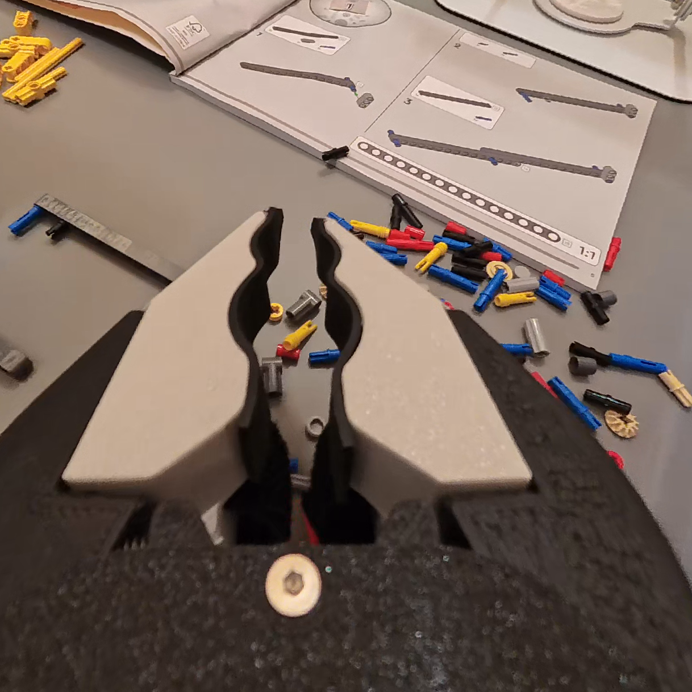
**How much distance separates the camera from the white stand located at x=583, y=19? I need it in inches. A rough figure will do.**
14

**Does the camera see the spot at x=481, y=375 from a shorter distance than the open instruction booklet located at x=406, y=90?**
yes

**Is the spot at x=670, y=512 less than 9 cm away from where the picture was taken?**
no

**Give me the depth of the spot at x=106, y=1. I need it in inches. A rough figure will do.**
10

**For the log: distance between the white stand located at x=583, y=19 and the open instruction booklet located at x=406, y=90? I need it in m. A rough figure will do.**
0.20

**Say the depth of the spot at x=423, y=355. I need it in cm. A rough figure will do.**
9

